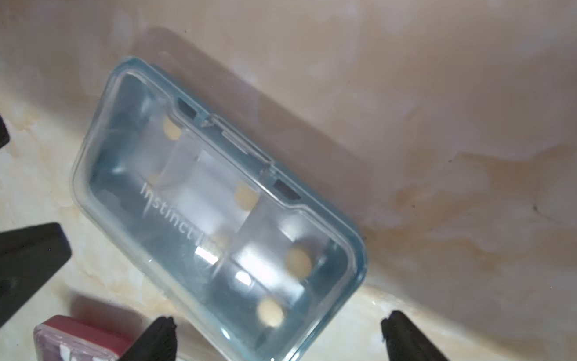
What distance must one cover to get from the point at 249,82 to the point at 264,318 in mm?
94

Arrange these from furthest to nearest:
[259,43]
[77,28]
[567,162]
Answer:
[77,28] > [259,43] > [567,162]

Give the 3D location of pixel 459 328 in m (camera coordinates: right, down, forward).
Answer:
(0.061, 0.049, 0.108)

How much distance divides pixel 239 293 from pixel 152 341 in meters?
0.052

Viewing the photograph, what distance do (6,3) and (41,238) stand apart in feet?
0.475

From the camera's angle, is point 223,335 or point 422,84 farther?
point 223,335

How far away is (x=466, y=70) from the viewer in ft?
0.302

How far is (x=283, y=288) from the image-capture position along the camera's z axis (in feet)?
0.418

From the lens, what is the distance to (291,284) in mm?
126

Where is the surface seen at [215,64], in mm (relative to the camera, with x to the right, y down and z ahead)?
(-30, -45, 119)

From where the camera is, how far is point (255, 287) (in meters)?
0.132

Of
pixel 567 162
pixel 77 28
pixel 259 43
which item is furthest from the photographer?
pixel 77 28

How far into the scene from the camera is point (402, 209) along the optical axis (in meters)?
0.107

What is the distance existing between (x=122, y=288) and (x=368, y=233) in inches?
5.39

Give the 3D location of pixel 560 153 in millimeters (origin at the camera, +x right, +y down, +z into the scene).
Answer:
(80, -8, 89)

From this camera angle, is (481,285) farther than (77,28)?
No

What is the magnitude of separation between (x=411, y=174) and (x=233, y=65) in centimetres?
7.8

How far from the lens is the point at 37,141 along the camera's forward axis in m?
0.164

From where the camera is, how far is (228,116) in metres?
0.122

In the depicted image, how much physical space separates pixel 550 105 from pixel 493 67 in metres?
0.019

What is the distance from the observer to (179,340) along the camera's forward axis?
0.153m

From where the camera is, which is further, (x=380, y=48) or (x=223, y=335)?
(x=223, y=335)

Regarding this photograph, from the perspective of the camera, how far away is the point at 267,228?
0.125m
